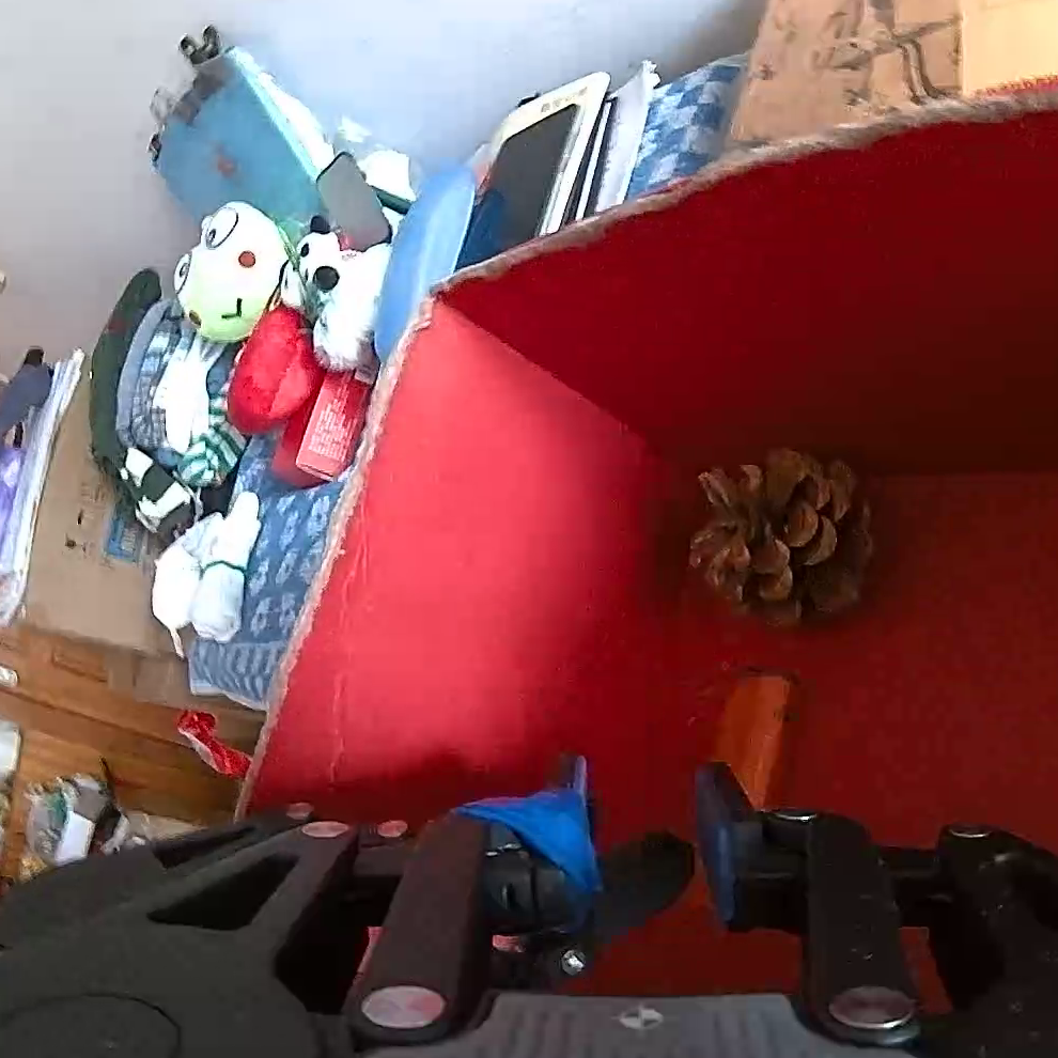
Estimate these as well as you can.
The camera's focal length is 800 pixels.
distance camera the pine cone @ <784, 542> ~205 millimetres.
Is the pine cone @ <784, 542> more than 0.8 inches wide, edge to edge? Yes.
